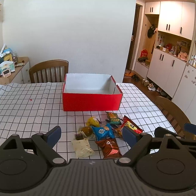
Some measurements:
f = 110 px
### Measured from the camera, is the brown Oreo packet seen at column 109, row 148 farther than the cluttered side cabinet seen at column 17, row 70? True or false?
False

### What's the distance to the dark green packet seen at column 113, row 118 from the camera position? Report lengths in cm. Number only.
47.5

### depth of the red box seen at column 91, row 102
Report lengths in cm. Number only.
52.1

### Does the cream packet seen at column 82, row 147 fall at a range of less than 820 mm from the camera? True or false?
True

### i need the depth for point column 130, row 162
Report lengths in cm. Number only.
5.7

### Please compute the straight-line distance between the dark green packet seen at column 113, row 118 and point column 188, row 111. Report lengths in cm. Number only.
202.2

